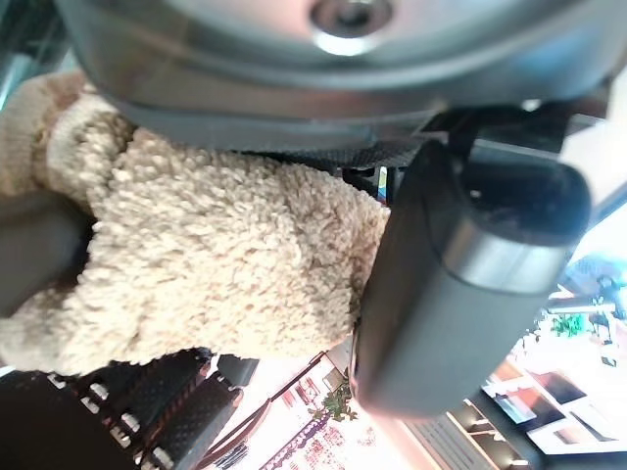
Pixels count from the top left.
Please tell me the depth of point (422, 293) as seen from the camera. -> 62 mm
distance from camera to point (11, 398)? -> 104 mm
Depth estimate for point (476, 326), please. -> 62 mm
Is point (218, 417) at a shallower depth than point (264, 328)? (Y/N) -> N
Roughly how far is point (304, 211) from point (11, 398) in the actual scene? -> 127 mm
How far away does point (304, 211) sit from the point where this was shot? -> 80 mm
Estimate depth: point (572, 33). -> 41 mm
